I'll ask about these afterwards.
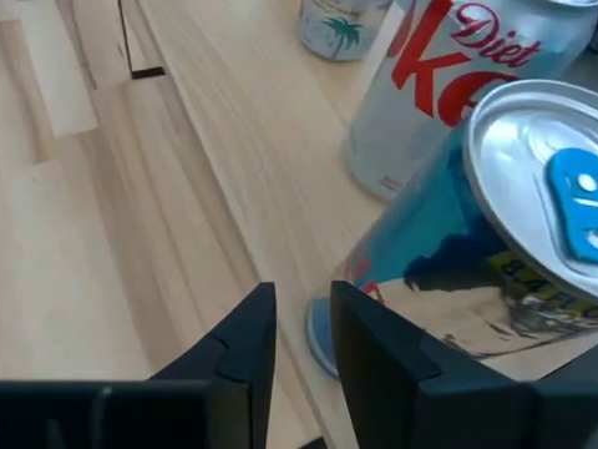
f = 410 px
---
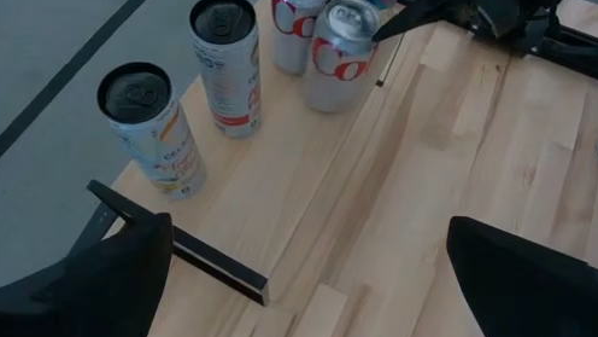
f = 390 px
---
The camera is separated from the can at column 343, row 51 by 373 mm.
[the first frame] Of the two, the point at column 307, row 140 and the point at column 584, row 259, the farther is the point at column 307, row 140.
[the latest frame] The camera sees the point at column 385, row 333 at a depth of 506 mm.
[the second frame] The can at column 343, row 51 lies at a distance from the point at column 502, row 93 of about 430 mm.
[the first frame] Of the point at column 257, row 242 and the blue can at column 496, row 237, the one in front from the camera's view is the blue can at column 496, row 237.
